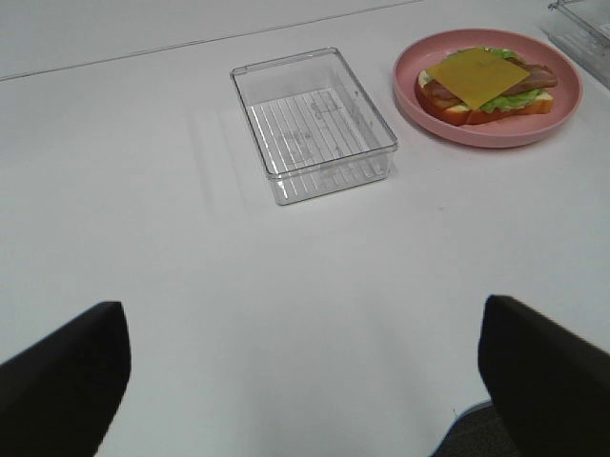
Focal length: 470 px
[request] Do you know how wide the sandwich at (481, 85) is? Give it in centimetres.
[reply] 15.6 centimetres
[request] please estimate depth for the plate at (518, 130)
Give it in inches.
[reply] 20.5 inches
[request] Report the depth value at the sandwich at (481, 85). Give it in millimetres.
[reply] 534 millimetres
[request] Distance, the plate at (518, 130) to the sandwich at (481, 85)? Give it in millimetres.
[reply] 65 millimetres
